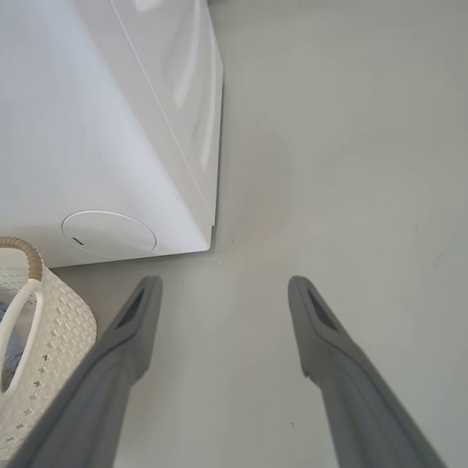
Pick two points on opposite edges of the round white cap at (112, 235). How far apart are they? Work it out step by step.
Actual size ≈ 10.6 cm
Edge pixels: (63, 222), (154, 247)
Size in the image = √((154 - 63)² + (247 - 222)²) = 94 px
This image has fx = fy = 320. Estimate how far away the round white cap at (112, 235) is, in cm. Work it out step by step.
Depth = focal length × actual size / size in the image = 320 × 10.6 / 94 = 36.1 cm
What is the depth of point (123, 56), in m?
0.220
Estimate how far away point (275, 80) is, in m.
0.553
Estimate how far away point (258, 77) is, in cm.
57.0
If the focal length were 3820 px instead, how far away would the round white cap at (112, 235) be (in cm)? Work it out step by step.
Depth = focal length × actual size / size in the image = 3820 × 10.6 / 94 = 430.8 cm
